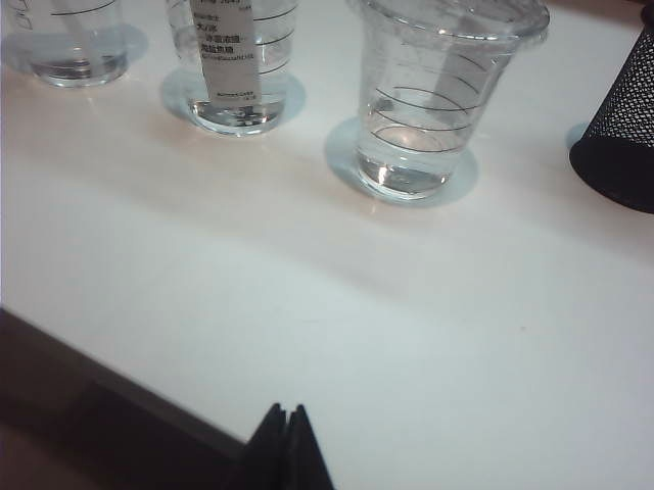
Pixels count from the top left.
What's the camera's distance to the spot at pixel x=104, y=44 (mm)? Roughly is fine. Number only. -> 312
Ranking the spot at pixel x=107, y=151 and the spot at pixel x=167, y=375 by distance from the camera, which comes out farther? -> spot at pixel x=107, y=151
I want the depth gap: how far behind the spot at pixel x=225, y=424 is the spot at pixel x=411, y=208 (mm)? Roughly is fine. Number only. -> 96
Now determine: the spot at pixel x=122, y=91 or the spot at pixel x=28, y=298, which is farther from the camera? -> spot at pixel x=122, y=91
